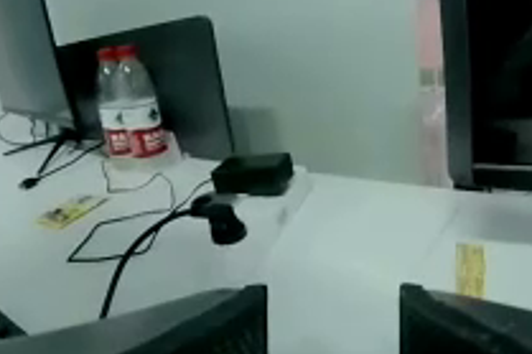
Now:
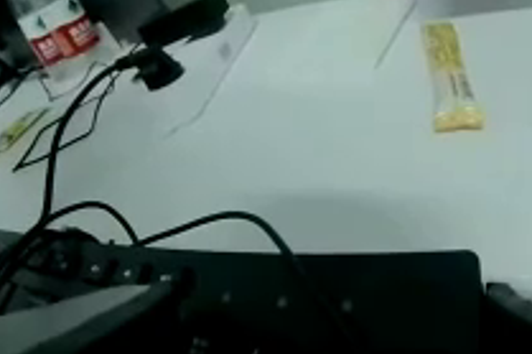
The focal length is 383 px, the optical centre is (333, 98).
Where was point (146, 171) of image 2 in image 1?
hidden
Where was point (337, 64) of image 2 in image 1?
[378, 264]
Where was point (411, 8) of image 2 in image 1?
[451, 217]
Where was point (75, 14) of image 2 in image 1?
[152, 121]
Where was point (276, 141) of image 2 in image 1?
[315, 329]
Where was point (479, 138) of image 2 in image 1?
out of view
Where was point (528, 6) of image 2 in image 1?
out of view
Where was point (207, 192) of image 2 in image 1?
out of view
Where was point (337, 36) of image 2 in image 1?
[382, 230]
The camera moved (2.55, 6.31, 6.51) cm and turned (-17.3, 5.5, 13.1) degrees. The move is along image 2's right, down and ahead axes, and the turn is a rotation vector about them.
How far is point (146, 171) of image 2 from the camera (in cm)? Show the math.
Match in image 1: hidden, so can't triangulate
Depth ≈ 25.7 cm
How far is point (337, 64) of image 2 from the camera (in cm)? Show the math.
Match in image 1: (378, 264)
Lens distortion: too large to triangulate
Depth ≈ 30.1 cm
